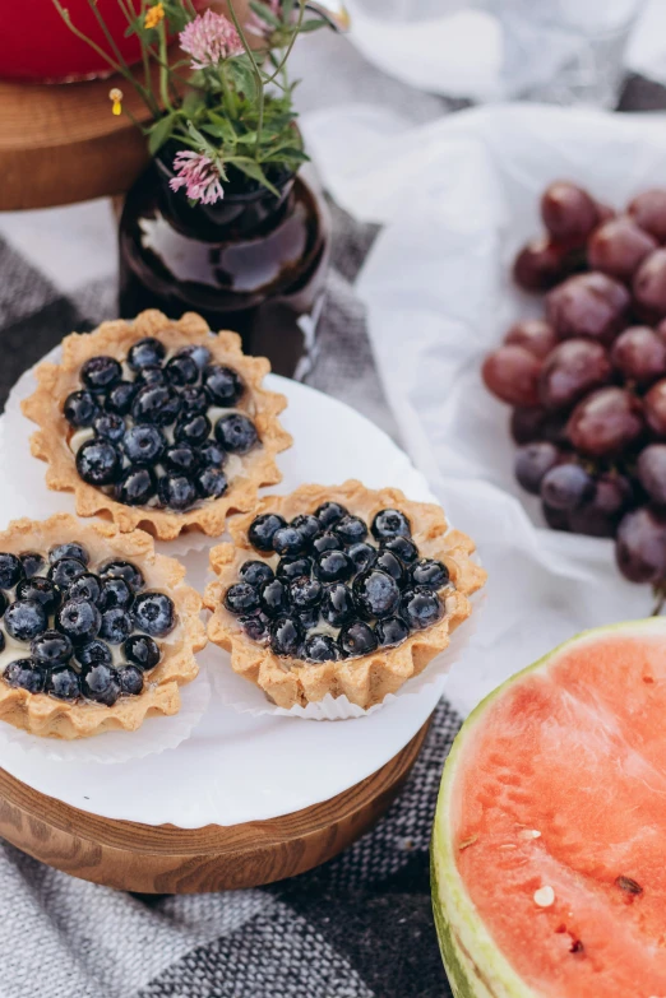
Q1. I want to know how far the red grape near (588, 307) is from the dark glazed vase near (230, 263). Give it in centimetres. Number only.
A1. 13.9

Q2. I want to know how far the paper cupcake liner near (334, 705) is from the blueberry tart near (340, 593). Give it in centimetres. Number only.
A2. 3.7

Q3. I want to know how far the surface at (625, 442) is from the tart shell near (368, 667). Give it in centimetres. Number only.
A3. 15.8

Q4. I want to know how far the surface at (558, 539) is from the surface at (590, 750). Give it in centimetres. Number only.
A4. 14.3

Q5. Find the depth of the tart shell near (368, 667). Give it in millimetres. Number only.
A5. 511

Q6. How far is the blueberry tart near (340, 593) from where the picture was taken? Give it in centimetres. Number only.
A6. 51.4

